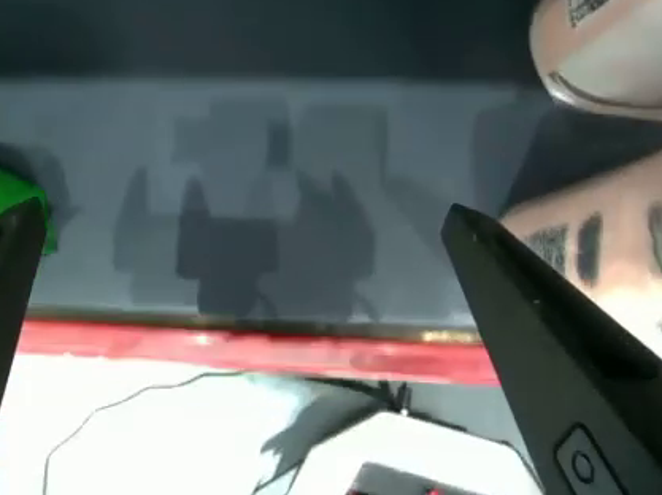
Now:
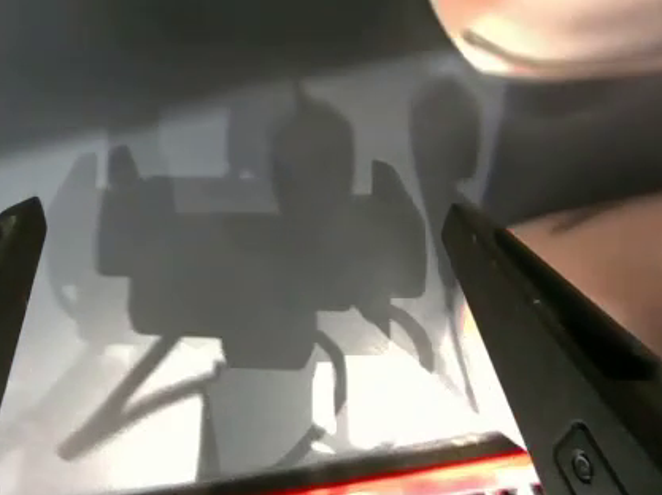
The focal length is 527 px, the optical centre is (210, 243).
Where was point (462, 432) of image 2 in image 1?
hidden
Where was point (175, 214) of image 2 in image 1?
[337, 138]
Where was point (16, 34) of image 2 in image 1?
out of view
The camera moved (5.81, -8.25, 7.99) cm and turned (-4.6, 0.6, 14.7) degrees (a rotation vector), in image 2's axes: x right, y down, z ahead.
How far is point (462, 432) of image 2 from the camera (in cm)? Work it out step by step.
Match in image 1: hidden, so can't triangulate
Depth ~ 18.4 cm
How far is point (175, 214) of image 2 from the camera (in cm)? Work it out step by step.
Match in image 1: (337, 138)
Lens distortion: small
Corrected for the turn = (337, 138) rotated by (4.6, -0.6, -14.7) degrees = (297, 65)
Disparity in y = 65 - 214 = -149 px
Pixels from centre = 65 - 243 = -178 px
Depth = (focal length * move down - pixels from centre * move ahead) / disparity = (527 * (-8.25) - (-178) * 7.99) / (-149) = (-4347.75 - (-1422.22)) / (-149) = -2925.53 / (-149) = 19.6 cm
